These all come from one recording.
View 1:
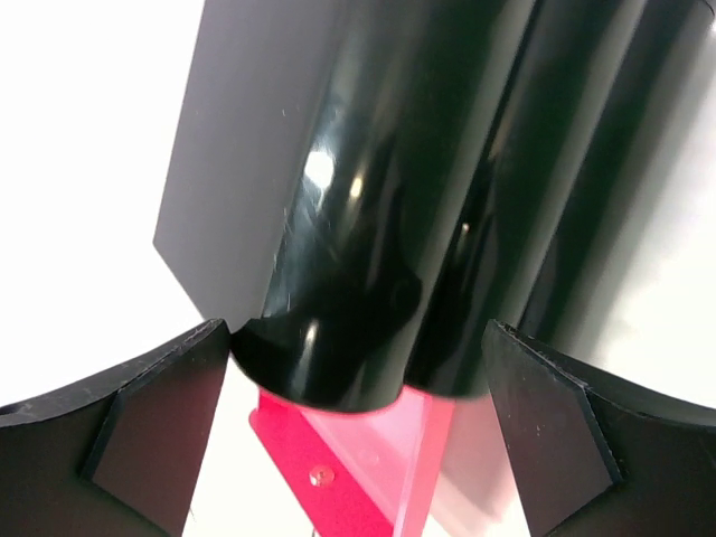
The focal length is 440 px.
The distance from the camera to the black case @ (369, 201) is 12 centimeters.
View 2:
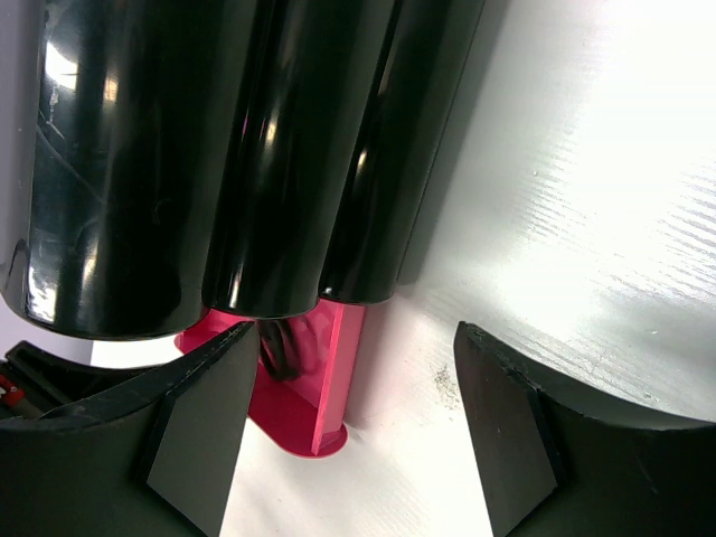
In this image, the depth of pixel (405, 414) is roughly 26 centimeters.
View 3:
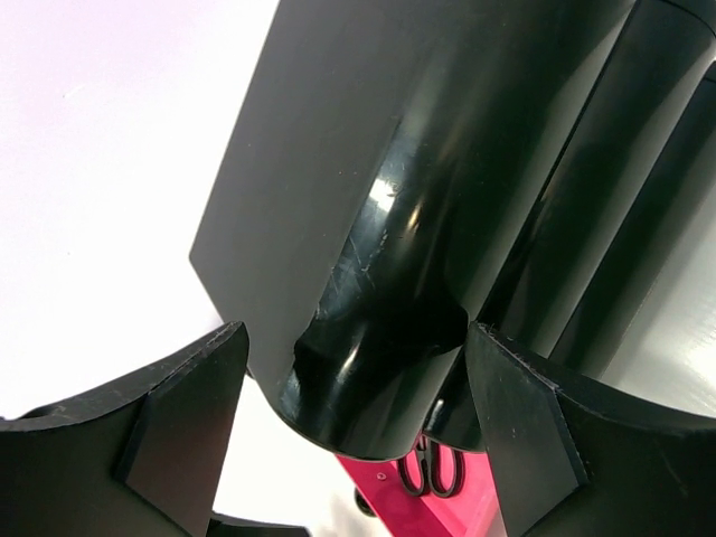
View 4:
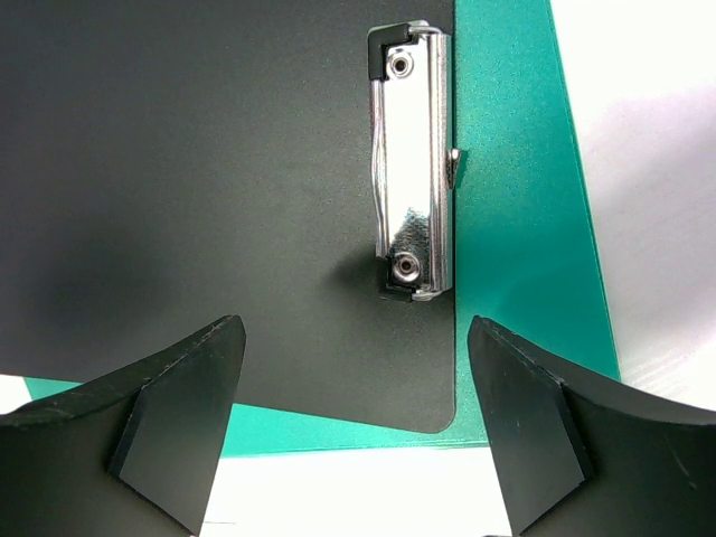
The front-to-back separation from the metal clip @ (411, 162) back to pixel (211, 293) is 6 centimeters.
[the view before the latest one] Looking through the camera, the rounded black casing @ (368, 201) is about 13 centimeters away.
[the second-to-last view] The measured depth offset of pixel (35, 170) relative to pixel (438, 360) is 33 centimeters.
